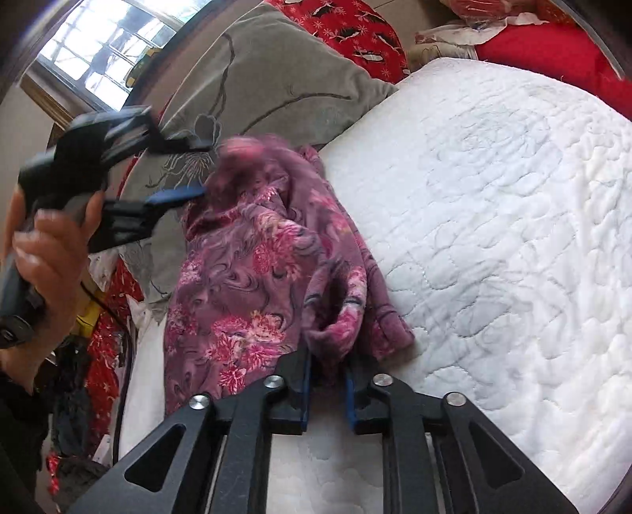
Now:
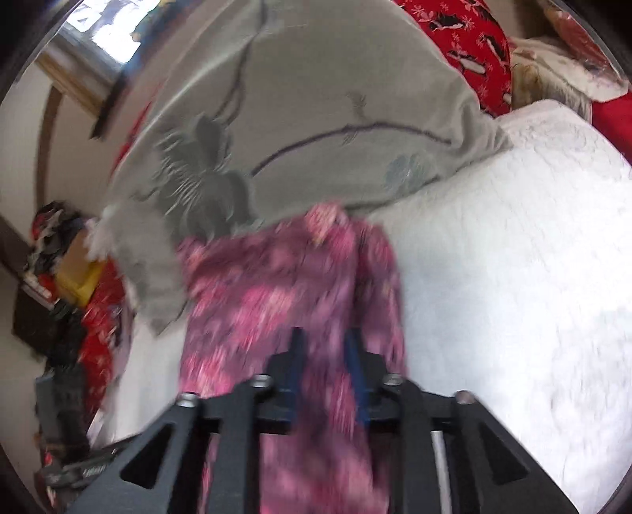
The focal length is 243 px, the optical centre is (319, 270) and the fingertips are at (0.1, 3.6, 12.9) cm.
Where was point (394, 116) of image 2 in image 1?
[310, 90]
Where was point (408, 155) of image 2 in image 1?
[323, 110]
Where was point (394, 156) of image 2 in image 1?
[315, 112]
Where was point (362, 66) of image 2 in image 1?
[288, 68]
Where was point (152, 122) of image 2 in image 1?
[165, 125]
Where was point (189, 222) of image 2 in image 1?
[191, 189]
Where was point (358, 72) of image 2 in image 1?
[286, 72]
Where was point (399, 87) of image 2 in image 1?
[311, 74]
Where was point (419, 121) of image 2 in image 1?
[324, 89]
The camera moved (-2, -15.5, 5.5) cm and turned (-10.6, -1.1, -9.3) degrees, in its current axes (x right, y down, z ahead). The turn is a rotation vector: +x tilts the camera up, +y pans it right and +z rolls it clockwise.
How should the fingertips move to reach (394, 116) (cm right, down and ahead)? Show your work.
In image 1: (310, 90)
Lens distortion: too large to triangulate
Depth by eye: about 14.3 cm
Right of the camera: about 5.4 cm
Down from the camera: about -11.1 cm
Offset = (right, down, depth) - fingertips = (5.4, -11.1, 14.3) - (0.1, 3.6, 12.9) = (5.3, -14.7, 1.4) cm
Between the fingers? no
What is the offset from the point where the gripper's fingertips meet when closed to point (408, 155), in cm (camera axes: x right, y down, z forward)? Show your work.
In image 1: (323, 110)
Lens distortion: too large to triangulate
Depth by eye: about 16.1 cm
Right of the camera: about 6.7 cm
Down from the camera: about -8.7 cm
Offset = (right, down, depth) - fingertips = (6.7, -8.7, 16.1) - (0.1, 3.6, 12.9) = (6.6, -12.3, 3.2) cm
Between the fingers? no
